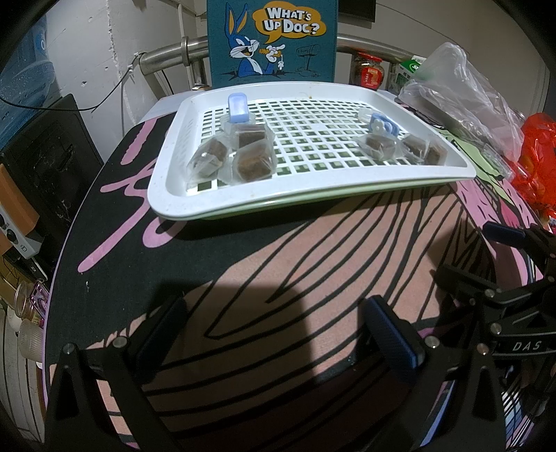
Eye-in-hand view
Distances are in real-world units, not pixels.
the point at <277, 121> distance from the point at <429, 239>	0.202 m
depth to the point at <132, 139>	0.249 m
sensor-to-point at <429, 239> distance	0.140 m
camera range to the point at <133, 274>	0.123 m
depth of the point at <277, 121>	0.226 m
